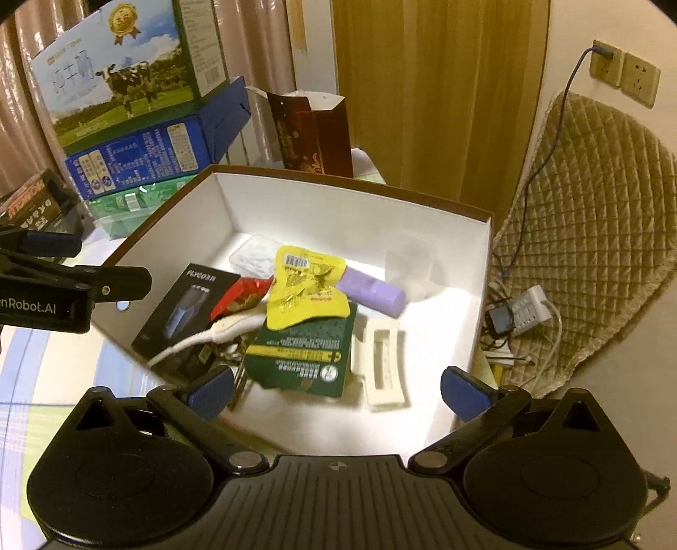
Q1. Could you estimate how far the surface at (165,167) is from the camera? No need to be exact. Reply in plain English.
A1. 389 mm, roughly.

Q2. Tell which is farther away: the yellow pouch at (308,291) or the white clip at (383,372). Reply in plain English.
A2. The yellow pouch is further away.

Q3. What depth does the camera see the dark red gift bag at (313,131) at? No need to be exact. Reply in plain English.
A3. Close to 413 mm.

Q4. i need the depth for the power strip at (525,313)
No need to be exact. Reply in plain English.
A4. Maybe 595 mm.

